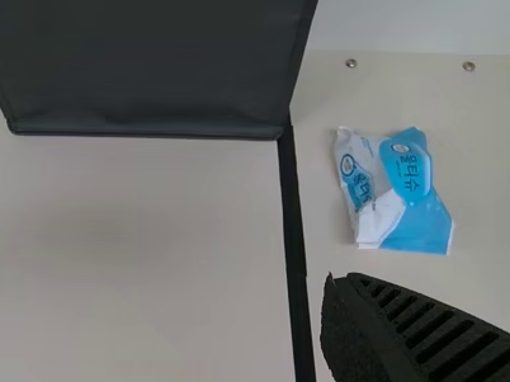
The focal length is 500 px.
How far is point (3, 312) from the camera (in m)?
0.45
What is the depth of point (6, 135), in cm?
54.0
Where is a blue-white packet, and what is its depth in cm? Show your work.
Position in the image: (396, 210)
Opposite edges: (347, 203), (431, 180)
Apparent size = √((431 - 347)² + (203 - 180)²) = 87 px
Physical size ≈ 7.8 cm
Depth = focal length · physical size / apparent size = 500 · 7.8 / 87 = 44.8 cm
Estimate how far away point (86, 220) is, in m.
0.50
